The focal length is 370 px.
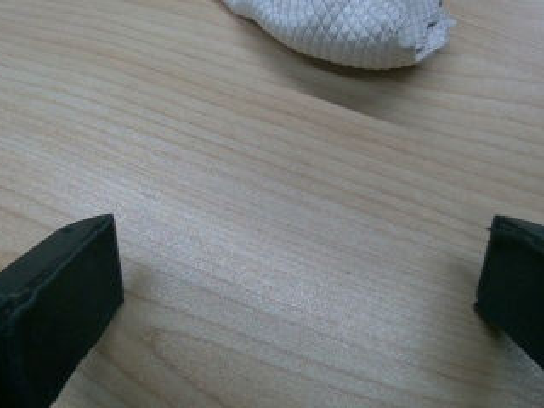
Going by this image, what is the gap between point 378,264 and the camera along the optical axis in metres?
0.099

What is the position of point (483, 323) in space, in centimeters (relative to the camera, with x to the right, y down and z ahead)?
(5.3, 3.0, 9.2)

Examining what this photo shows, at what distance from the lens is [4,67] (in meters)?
0.132

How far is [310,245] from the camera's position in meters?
0.102

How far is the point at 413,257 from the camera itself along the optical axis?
0.328 feet

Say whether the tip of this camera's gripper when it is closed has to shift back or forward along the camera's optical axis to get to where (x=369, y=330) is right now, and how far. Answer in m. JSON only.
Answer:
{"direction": "back", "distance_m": 0.021}

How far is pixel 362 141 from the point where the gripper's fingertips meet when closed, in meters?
0.034

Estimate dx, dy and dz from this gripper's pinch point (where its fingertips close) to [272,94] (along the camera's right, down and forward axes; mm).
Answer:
(-7, -44, 13)

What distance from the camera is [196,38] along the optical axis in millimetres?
138

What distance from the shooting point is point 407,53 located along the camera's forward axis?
11.3cm

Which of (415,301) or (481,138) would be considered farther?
(481,138)

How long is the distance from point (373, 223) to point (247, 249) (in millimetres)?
36

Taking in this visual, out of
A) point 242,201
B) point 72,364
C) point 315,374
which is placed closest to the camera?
point 72,364

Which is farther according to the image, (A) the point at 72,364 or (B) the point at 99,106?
(B) the point at 99,106

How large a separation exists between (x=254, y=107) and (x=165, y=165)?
0.114 feet

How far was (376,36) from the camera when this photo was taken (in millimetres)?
108

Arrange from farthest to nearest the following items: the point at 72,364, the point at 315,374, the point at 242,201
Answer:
the point at 242,201 → the point at 315,374 → the point at 72,364

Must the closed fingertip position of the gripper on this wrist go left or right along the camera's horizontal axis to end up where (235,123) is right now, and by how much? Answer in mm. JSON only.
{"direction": "left", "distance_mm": 19}

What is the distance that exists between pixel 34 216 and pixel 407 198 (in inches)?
4.26

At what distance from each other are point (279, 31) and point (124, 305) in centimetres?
9.6

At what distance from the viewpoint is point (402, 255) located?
0.329ft

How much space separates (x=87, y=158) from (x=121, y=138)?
0.040 ft

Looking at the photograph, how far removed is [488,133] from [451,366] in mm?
73

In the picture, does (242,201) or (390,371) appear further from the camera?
(242,201)

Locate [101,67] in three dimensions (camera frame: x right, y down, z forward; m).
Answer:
(-0.062, -0.049, 0.131)

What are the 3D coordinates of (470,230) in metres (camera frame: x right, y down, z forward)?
(0.055, 0.007, 0.104)

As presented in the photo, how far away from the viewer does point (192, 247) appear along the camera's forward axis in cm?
10.1
